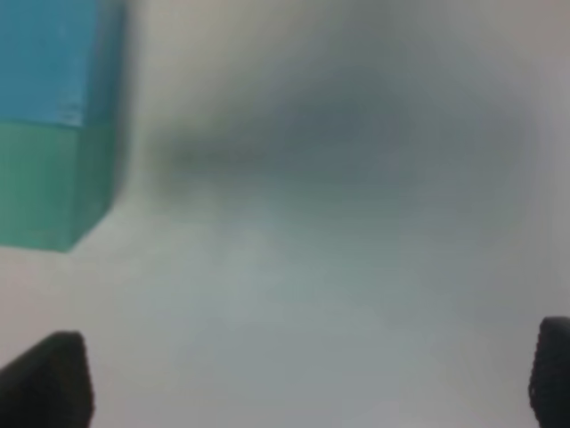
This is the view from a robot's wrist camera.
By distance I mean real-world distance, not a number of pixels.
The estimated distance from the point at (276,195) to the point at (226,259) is 0.030 m.
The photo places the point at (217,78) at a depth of 0.183 m.
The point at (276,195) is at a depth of 0.196 m.
